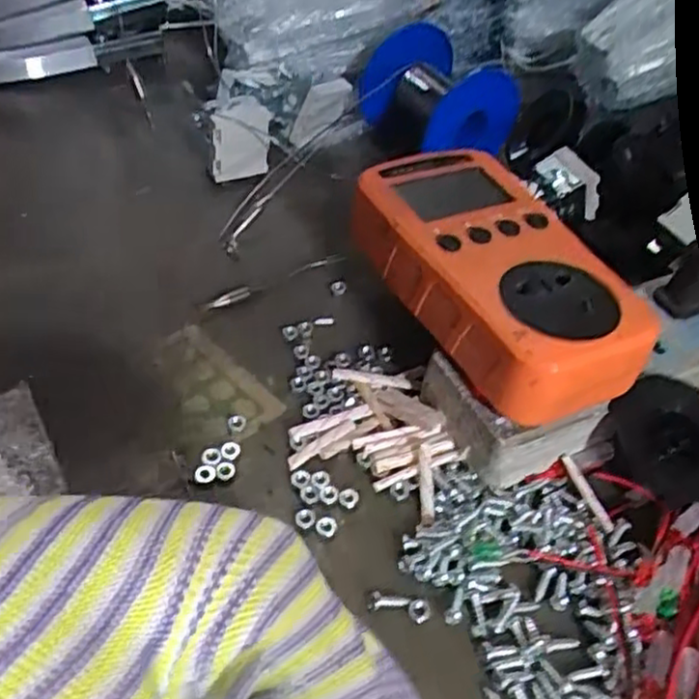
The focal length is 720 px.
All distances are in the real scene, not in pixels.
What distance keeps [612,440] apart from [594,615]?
2.83 inches

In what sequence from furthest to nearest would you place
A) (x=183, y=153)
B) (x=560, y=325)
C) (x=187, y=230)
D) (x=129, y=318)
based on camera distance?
1. (x=183, y=153)
2. (x=187, y=230)
3. (x=129, y=318)
4. (x=560, y=325)

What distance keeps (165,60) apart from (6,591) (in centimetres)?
43.0

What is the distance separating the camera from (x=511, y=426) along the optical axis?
0.256 m

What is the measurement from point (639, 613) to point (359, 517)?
99 millimetres

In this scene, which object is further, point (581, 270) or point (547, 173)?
point (547, 173)

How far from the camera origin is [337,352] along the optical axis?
31.5 centimetres

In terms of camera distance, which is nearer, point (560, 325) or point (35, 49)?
point (560, 325)

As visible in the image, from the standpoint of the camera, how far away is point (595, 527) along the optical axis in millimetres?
266

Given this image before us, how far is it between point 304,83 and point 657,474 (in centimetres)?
27.2

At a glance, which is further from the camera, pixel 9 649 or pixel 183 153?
pixel 183 153

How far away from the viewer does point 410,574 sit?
247mm

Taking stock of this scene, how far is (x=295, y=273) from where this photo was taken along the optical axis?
0.349m

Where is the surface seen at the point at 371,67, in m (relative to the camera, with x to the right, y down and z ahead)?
(0.012, -0.158, 0.406)

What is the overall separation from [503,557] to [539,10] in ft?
1.182

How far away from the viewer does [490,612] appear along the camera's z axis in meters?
0.240

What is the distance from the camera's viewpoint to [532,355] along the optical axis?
0.230m

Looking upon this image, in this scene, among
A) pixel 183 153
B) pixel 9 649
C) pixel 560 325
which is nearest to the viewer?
pixel 9 649

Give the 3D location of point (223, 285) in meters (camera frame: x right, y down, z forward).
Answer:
(-0.058, -0.029, 0.330)

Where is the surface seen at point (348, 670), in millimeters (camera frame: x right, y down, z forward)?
(0, 58, 131)

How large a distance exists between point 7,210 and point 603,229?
29.7 cm

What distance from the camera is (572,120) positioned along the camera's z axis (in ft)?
1.393

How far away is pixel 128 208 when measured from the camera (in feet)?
1.189
